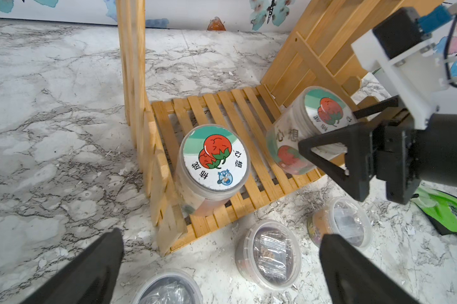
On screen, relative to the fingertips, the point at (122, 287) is lower.
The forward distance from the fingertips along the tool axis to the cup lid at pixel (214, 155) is 136 mm.
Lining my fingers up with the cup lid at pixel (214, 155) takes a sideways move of 7 mm left.
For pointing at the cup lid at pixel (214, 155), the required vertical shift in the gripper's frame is down.
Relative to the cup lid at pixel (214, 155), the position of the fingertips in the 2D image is lower.
